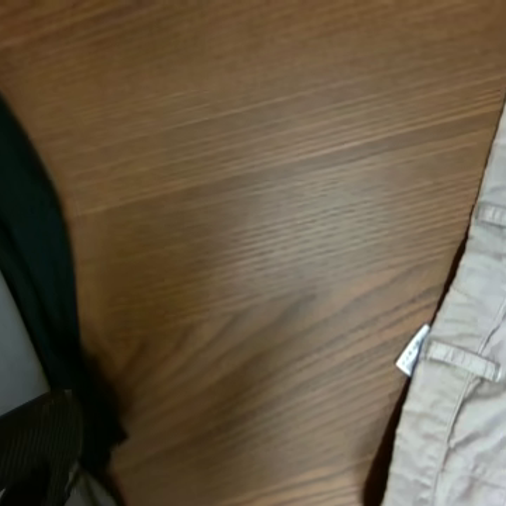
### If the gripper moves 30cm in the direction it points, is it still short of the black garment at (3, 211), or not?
nope

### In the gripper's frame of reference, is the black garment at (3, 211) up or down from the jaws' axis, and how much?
down by 2.3cm

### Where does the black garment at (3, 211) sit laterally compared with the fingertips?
left by 17.6cm

